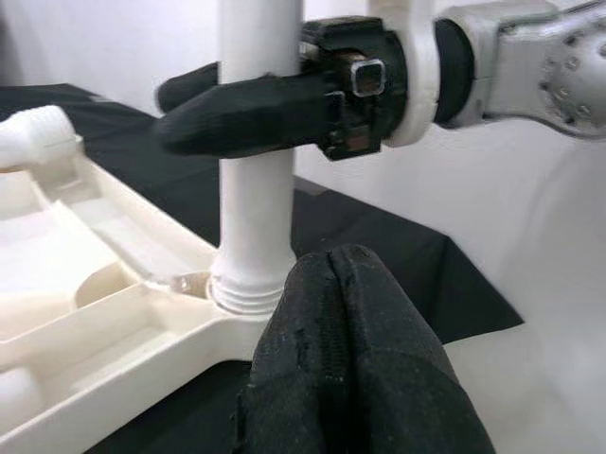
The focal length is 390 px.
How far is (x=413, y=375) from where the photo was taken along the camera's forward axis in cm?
5.8

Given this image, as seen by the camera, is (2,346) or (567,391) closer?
(2,346)

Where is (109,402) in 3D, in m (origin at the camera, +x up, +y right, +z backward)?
(-0.083, -0.092, -0.179)

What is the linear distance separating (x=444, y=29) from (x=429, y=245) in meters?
0.247

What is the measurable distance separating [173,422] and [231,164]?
0.134 metres

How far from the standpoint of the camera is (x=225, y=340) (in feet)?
0.730

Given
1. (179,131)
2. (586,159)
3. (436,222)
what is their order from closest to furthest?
(179,131)
(586,159)
(436,222)

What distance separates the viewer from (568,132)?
182 millimetres

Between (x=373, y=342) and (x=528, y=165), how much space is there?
1.059 ft

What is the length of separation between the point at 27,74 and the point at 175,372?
100.3 centimetres

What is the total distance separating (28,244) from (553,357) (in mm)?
472

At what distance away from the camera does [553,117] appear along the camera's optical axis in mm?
181

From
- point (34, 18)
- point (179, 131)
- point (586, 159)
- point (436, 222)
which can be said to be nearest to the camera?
point (179, 131)

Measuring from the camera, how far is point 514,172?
1.088 feet

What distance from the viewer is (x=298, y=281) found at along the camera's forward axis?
78 mm

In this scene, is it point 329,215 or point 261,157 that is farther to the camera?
point 329,215

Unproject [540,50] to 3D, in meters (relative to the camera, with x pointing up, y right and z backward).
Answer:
(0.079, 0.105, -0.170)

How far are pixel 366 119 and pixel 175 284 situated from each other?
0.150 metres

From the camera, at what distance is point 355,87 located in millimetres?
150

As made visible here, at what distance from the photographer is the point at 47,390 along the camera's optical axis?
19.9 centimetres

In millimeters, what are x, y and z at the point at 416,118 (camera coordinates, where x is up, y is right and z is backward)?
(48, 49, -170)

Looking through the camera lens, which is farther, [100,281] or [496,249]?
[496,249]

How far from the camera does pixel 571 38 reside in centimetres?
16.5
